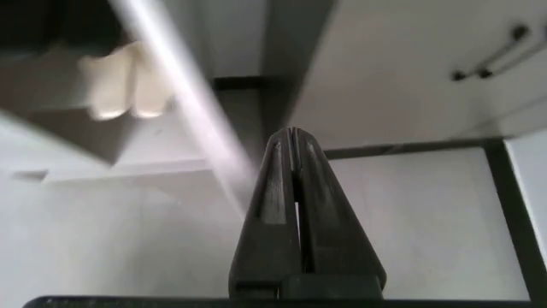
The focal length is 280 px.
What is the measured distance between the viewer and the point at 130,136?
28.90 inches

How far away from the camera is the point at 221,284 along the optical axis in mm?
766

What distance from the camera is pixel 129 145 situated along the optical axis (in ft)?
2.426

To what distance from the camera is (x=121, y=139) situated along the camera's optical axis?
2.396 ft

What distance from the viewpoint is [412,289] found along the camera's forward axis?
82.8 centimetres

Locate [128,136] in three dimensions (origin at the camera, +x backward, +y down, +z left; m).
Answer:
(-0.734, -0.041, 0.374)

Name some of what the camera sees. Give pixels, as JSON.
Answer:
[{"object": "open door", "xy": [171, 77]}]

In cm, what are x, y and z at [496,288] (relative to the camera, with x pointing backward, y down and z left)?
(-84.4, 42.0, -69.3)

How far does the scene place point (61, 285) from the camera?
2.423 feet

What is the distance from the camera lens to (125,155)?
0.742 m

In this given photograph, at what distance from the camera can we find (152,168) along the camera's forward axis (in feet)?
2.624
